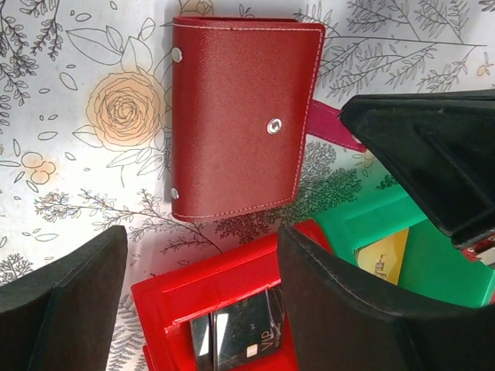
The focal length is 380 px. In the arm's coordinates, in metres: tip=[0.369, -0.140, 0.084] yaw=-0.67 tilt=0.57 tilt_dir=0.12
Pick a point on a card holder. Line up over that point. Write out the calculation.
Card holder: pixel (244, 59)
Where the gripper would land: (149, 159)
Error right in the image ≈ 0.043 m
Error up in the image ≈ 0.054 m
Image right, in the arm's axes = (cos(yaw), sin(yaw)) = (cos(-0.67), sin(-0.67)) = (0.784, -0.621)
Image up, in the arm's axes = (-sin(yaw), cos(yaw)) = (0.621, 0.784)
Move = error right × image right + error up × image up = 0.043 × (0.784, -0.621) + 0.054 × (0.621, 0.784) = (0.067, 0.016) m
New position = tip + move = (0.369, -0.140) + (0.067, 0.016) = (0.436, -0.124) m
Length of the move = √(0.067² + 0.016²) = 0.069 m
Already lined up (within 0.02 m)? 0.069 ≥ 0.02, so no
